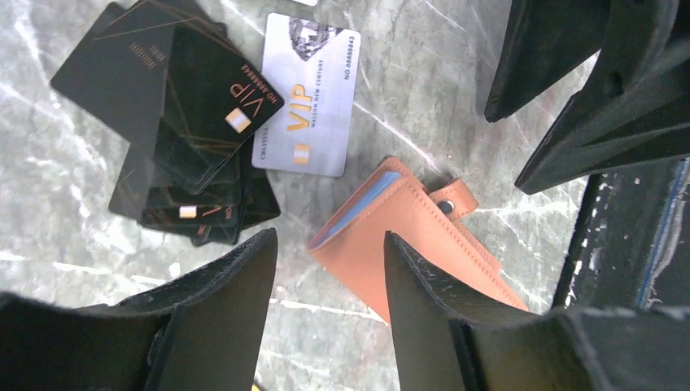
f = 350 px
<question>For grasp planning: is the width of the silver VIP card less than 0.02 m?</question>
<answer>No</answer>
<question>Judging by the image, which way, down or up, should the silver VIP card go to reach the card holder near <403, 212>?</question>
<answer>Down</answer>
